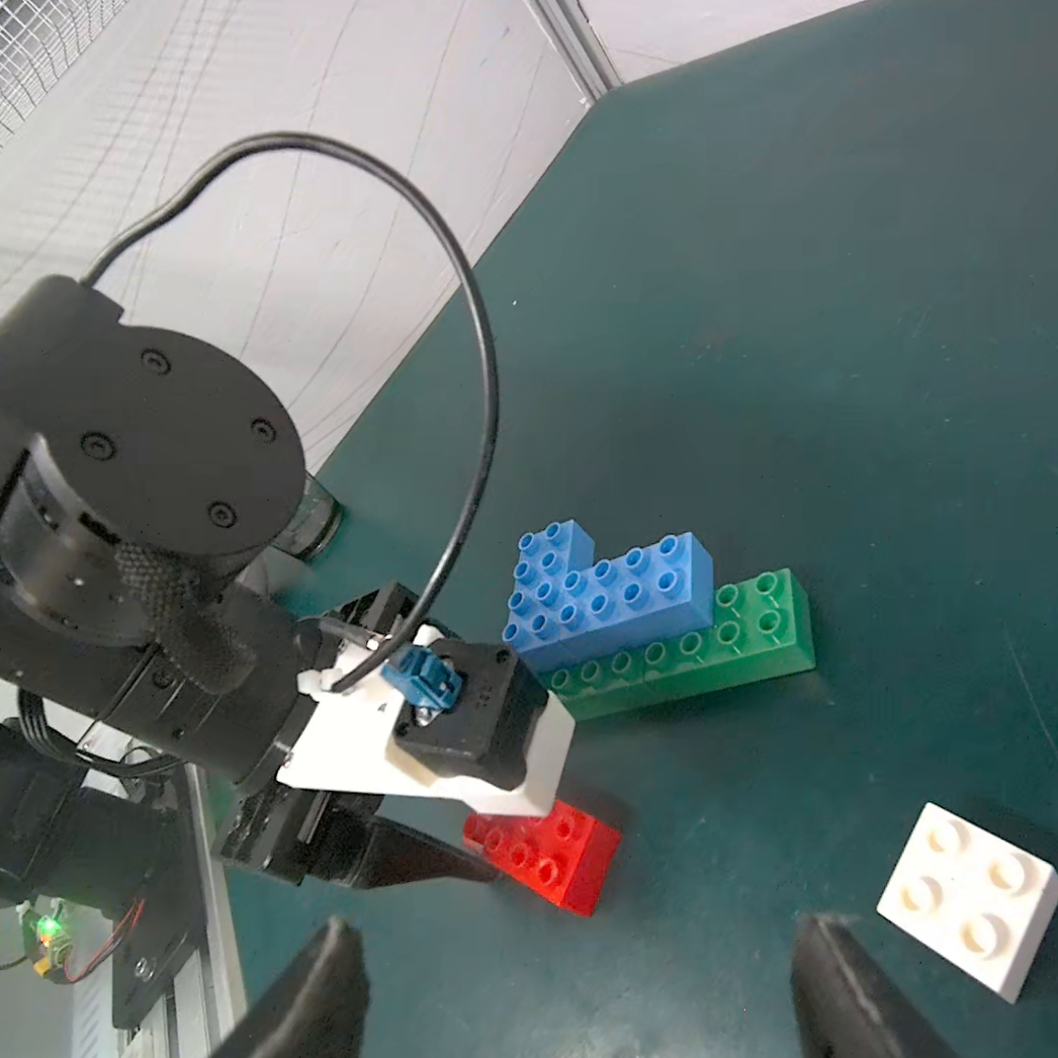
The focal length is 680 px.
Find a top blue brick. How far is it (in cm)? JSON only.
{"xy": [588, 608], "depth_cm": 28.6}
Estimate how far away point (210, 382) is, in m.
0.170
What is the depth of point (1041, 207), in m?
0.315
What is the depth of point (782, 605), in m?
0.258
